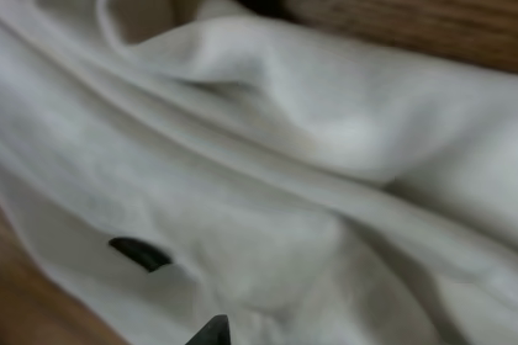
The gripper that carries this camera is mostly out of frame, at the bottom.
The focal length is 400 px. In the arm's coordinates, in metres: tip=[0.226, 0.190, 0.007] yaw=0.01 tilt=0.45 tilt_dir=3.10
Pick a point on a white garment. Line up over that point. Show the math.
White garment: at (163, 120)
Going straight down, the gripper lands at: (333, 303)
Offset right in the picture ≈ -0.052 m
Offset up in the picture ≈ 0.044 m
Picture right, in the arm's axes = (cos(yaw), sin(yaw)) = (cos(0.01), sin(0.01)) = (1.000, 0.010)
Picture up, in the arm's axes = (-sin(yaw), cos(yaw)) = (-0.010, 1.000)
Move = offset right × picture right + offset up × picture up = -0.052 × (1.000, 0.010) + 0.044 × (-0.010, 1.000) = (-0.052, 0.043) m
Target = tip + move = (0.226, 0.190) + (-0.052, 0.043) = (0.174, 0.233) m
Length of the move = √((-0.052)² + 0.043²) = 0.067 m
Lined up before moving (within 0.02 m)? 0.067 ≥ 0.02, so no
